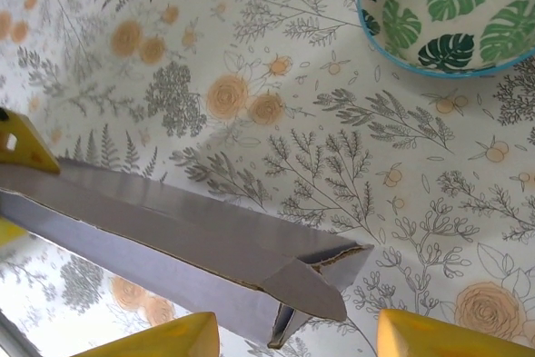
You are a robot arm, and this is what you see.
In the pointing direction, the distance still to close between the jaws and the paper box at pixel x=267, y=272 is 23 mm.
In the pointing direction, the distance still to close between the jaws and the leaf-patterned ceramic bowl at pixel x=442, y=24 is 205 mm.
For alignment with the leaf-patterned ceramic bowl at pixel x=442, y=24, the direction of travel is right.
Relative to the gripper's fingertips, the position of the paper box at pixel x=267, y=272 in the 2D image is higher.
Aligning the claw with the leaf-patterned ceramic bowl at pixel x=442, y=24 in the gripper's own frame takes 106 mm to the right and 74 mm up.
